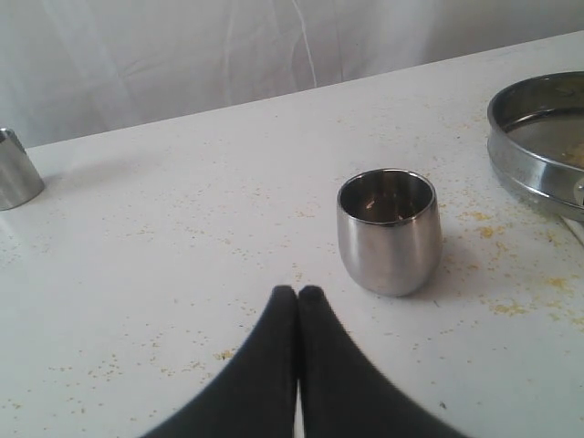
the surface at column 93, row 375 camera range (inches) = 12.3
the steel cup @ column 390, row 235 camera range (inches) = 11.2
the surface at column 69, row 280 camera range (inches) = 16.0
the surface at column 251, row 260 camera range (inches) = 15.1
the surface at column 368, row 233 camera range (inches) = 11.3
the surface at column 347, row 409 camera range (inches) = 2.6
